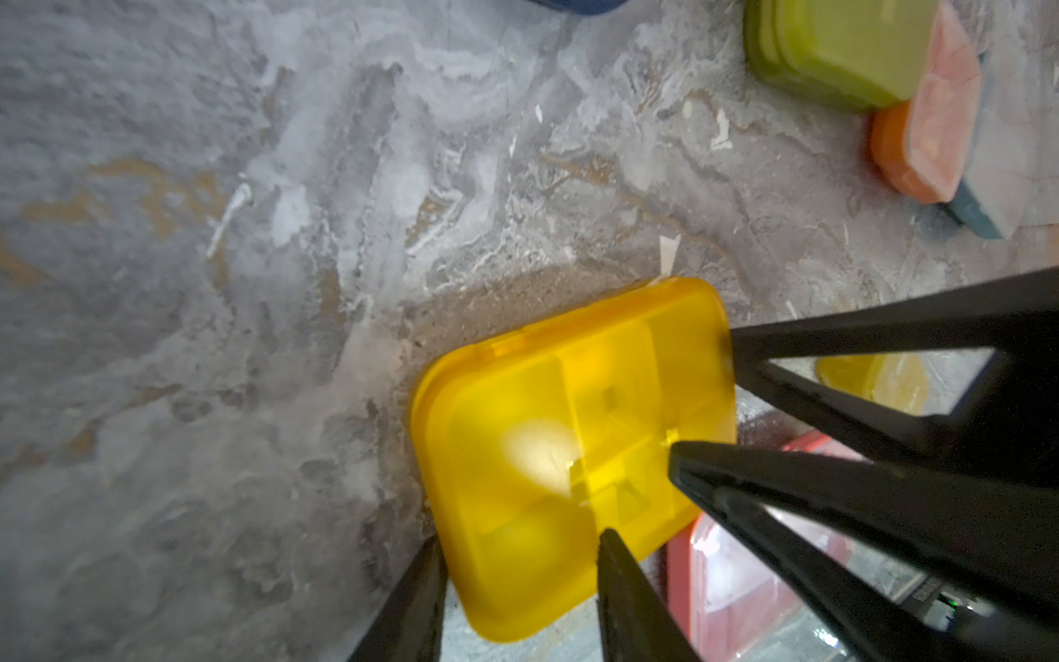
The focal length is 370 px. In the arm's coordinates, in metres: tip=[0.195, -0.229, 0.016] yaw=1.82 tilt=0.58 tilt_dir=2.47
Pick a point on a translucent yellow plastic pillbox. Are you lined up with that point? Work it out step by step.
Translucent yellow plastic pillbox: at (553, 412)
Where the gripper would land: (520, 548)
Error right in the image: about 0.005 m
Error up in the image: about 0.035 m
Image right, in the arm's axes = (cos(yaw), sin(yaw)) = (cos(1.82), sin(1.82)) = (-0.247, 0.969)
Image up, in the arm's axes = (-sin(yaw), cos(yaw)) = (-0.969, -0.247)
Move = error right * image right + error up * image up = 0.005 * (-0.247, 0.969) + 0.035 * (-0.969, -0.247) = (-0.035, -0.004) m
Goal = tip + move = (0.195, -0.229) + (-0.035, -0.004) = (0.160, -0.233) m
Length of the move = sqrt((-0.035)^2 + (-0.004)^2) = 0.035 m
Lined up (within 0.02 m)? 0.035 >= 0.02, so no
